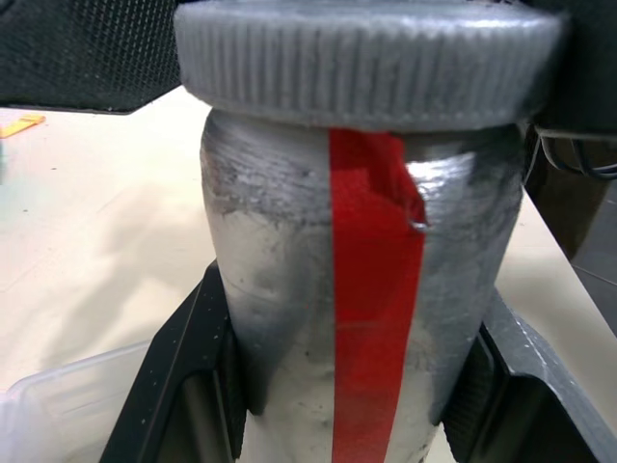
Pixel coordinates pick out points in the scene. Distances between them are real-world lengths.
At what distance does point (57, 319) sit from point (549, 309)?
32.3 centimetres

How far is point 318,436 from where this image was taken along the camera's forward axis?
0.07m

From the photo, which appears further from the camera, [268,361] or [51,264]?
[51,264]

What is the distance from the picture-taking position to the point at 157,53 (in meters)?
0.07

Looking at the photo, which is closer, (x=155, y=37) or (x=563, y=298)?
(x=155, y=37)

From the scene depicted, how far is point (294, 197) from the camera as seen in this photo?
53 mm

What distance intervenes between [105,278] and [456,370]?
267 mm

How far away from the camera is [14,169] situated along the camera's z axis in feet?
1.30

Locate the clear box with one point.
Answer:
[46,410]

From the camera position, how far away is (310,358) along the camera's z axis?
0.190ft

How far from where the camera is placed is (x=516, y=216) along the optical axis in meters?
0.06

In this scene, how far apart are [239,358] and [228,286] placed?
0.61 inches

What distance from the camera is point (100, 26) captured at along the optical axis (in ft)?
0.20

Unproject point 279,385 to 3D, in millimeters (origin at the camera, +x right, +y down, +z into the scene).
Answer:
(-5, 25, 63)

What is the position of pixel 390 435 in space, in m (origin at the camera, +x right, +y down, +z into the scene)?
(0.015, 0.036, 0.067)

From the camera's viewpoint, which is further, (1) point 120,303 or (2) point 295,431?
(1) point 120,303

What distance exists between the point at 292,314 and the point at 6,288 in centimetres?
29.0

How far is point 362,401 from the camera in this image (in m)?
0.06
